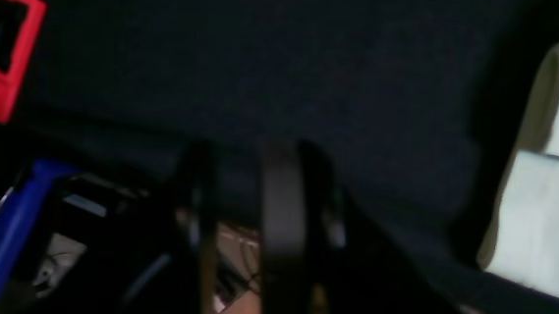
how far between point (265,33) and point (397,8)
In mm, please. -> 51
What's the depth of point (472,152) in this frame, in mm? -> 208
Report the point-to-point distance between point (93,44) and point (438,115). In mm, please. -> 141
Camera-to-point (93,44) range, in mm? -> 222
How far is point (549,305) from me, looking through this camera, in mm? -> 203
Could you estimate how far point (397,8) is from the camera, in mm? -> 211
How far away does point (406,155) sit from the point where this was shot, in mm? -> 212
